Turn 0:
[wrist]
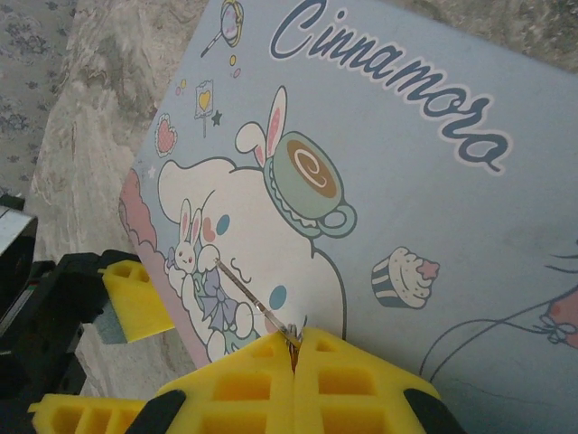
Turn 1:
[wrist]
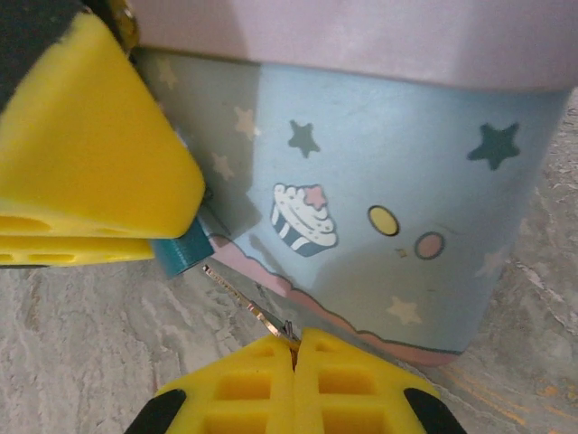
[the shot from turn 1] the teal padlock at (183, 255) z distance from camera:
80 mm
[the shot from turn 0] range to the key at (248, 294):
116 mm
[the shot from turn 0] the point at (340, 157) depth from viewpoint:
101 mm
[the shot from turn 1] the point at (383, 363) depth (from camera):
72 mm
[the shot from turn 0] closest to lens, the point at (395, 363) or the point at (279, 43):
the point at (395, 363)
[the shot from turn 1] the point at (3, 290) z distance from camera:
194 mm
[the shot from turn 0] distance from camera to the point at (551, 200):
71 mm
